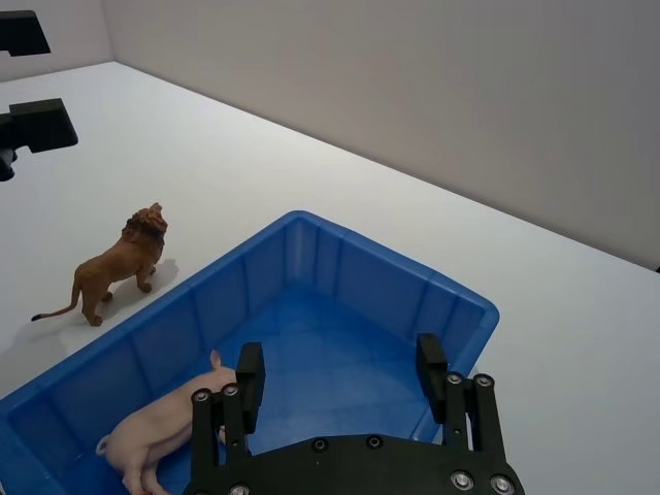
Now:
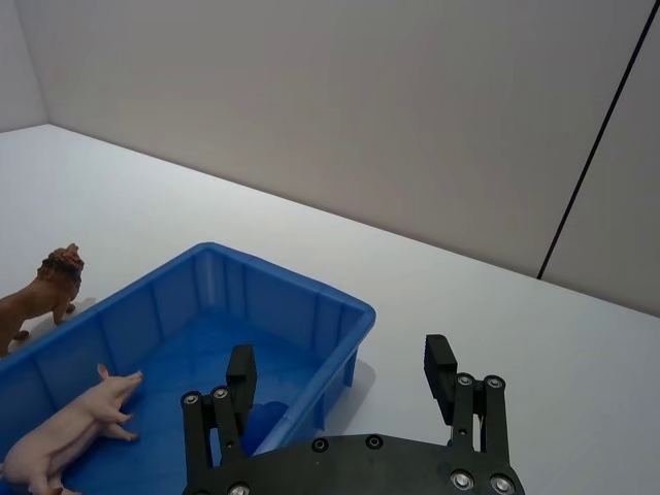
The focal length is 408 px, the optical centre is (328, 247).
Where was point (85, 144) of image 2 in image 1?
[153, 87]
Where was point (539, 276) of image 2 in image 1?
[658, 269]
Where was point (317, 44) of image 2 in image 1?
out of view
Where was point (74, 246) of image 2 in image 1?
[158, 206]
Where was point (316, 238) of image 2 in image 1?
[402, 206]
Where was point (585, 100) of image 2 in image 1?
out of view
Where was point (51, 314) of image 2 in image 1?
[134, 277]
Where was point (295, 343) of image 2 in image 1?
[389, 329]
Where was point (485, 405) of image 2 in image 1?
on the gripper
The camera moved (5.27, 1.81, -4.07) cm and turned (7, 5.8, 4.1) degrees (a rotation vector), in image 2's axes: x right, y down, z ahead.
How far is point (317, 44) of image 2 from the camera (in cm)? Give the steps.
In image 1: out of view, so can't triangulate
Estimated depth ≈ 50.6 cm
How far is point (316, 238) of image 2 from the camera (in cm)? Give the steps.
In image 1: (402, 206)
Lens distortion: small
Corrected for the turn = (402, 206) rotated by (-7, -5.8, -4.1) degrees = (358, 253)
Shift in x = 358 − 316 = 42 px
Pixels from centre = 358 − 328 = 30 px
Depth = (focal length × move right − pixels from centre × move ahead) / shift = (408 × 5.27 − 30 × (-4.07)) / 42 = (2150.16 − (-122.1)) / 42 = 2272.26 / 42 = 54.1 cm
